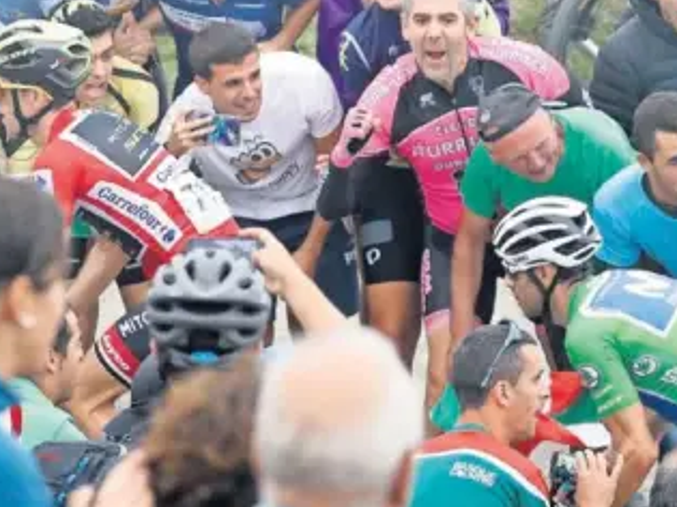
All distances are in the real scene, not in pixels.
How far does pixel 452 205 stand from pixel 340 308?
4.42 feet

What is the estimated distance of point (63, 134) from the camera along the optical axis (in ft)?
57.6

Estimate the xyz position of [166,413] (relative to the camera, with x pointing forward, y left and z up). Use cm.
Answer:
(785, 26, -24)

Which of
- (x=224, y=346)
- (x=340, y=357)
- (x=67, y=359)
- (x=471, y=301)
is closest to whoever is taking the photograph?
(x=340, y=357)

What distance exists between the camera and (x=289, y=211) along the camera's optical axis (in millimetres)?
19461

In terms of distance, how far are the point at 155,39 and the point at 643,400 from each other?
7.73 metres

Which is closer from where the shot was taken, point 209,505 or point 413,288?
point 209,505

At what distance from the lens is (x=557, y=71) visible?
18.6 m

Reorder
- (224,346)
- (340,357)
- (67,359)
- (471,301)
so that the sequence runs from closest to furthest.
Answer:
1. (340,357)
2. (224,346)
3. (67,359)
4. (471,301)

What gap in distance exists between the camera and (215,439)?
782cm

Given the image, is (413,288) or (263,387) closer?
(263,387)

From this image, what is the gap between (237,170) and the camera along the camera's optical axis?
19.3 m

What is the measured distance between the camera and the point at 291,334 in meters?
20.2

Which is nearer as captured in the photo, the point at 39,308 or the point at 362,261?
the point at 39,308

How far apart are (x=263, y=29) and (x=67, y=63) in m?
3.03

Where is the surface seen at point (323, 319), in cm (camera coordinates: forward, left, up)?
(1139, 3, -14)

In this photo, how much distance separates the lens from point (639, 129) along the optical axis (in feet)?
56.3

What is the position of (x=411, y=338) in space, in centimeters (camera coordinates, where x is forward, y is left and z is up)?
(1980, -28, -33)

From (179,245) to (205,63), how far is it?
4.96 feet

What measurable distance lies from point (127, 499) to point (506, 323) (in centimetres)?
576

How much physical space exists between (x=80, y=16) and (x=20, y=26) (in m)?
1.41

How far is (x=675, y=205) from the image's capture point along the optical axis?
679 inches

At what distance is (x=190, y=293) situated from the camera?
430 inches
